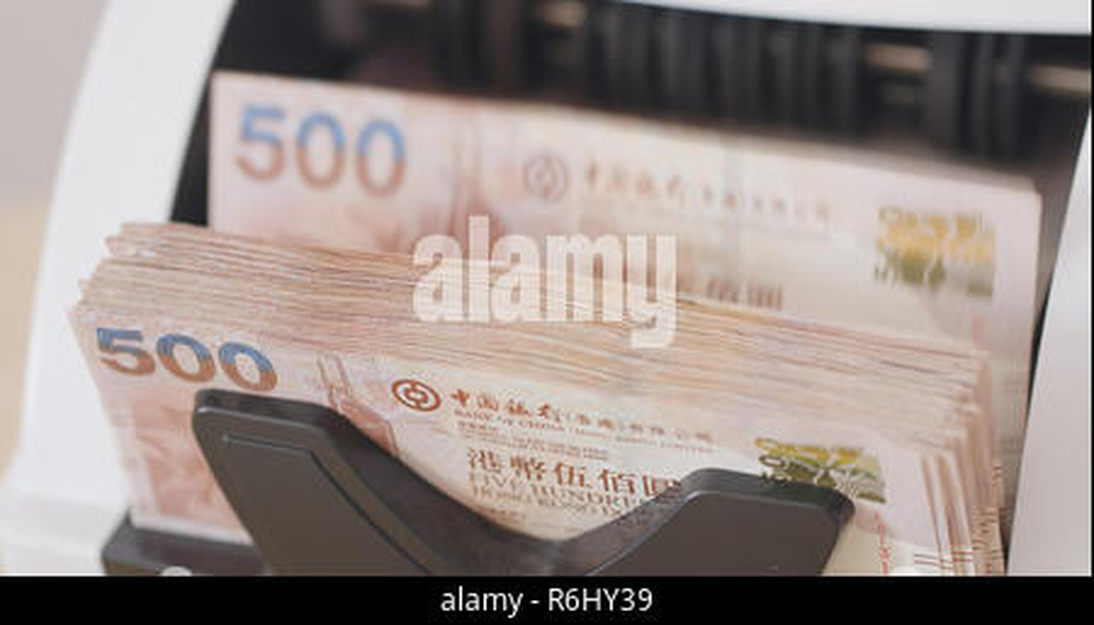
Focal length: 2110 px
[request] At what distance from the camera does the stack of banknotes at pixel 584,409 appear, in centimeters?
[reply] ~33.2 cm
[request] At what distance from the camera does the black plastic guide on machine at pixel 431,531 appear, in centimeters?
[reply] ~36.2 cm
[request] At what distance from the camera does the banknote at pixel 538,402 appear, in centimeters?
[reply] ~33.4 cm
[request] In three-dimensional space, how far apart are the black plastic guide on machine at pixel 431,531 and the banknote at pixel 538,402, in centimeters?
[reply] ~4.1 cm
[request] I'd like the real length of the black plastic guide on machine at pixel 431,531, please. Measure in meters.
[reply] ~0.120 m
